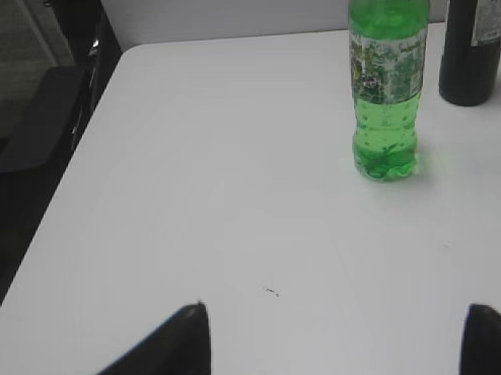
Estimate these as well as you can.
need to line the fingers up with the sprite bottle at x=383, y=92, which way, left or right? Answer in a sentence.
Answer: With respect to the fingers, the sprite bottle at x=383, y=92 is located on the right.
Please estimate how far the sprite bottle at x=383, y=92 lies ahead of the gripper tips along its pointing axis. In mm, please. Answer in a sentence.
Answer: Only counting the approach direction, the sprite bottle at x=383, y=92 is forward of the fingertip plane by 305 millimetres.
